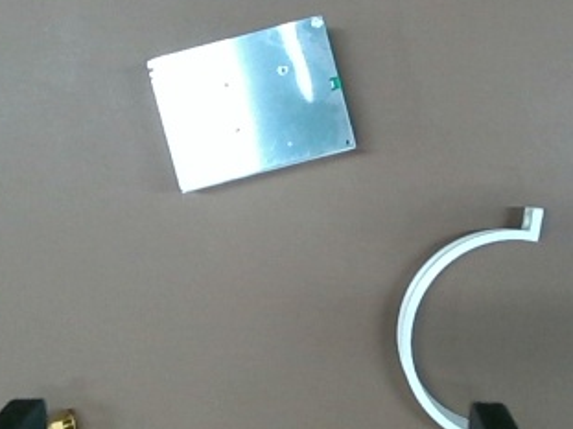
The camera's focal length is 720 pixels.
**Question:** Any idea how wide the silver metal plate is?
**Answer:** 12.9 centimeters

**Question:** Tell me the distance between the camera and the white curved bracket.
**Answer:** 53.3 centimeters

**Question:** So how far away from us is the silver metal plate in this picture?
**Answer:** 51.3 centimeters

